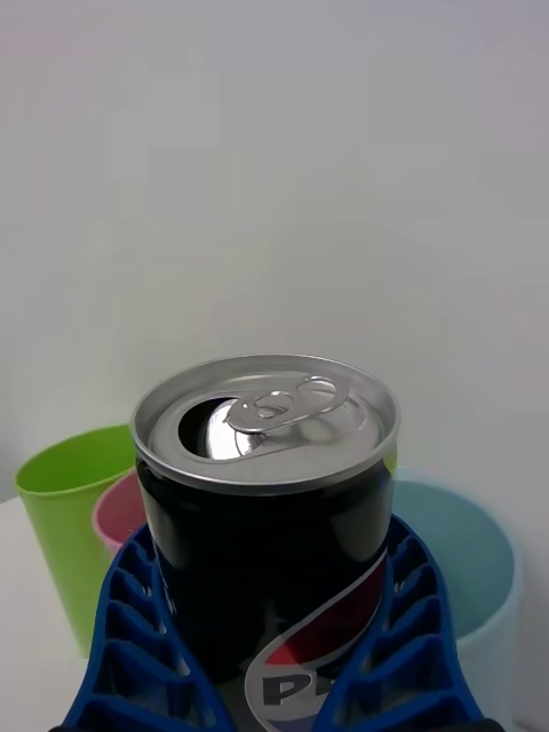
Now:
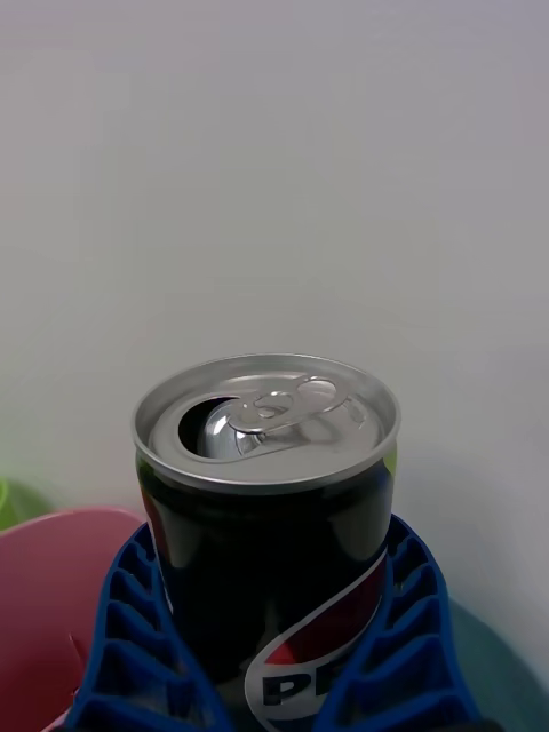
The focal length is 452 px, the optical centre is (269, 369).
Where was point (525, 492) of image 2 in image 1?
[510, 436]
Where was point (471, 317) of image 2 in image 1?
[479, 329]
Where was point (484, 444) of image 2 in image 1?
[486, 405]
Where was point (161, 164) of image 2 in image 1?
[308, 234]
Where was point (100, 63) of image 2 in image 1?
[279, 179]
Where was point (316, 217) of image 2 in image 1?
[395, 270]
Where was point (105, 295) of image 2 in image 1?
[260, 307]
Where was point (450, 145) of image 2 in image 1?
[469, 238]
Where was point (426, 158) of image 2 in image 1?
[456, 244]
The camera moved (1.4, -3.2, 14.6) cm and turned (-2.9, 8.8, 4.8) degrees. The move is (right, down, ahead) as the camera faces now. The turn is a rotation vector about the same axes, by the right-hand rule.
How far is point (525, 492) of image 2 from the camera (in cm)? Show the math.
Same point in image 1: (510, 436)
Lens distortion: small
Without the rotation = (510, 436) rotated by (2.9, -8.8, -4.8) degrees = (430, 393)
Disparity in y = 393 - 492 = -99 px
Pixels from centre = 393 - 369 = 24 px
Depth = (focal length * move down - pixels from centre * move ahead) / disparity = (452 * (-3.2) - 24 * 14.6) / (-99) = (-1446.4 - 350.4) / (-99) = -1796.8 / (-99) = 18.1 cm
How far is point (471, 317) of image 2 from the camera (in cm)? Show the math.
Same point in image 1: (479, 329)
Lens distortion: small
Without the rotation = (479, 329) rotated by (2.9, -8.8, -4.8) degrees = (396, 295)
Disparity in x = 396 - 471 = -75 px
Pixels from centre = 396 - 269 = 127 px
Depth = (focal length * move right - pixels from centre * move ahead) / disparity = (452 * 1.4 - 127 * 14.6) / (-75) = (632.8 - 1854.2) / (-75) = -1221.4 / (-75) = 16.3 cm
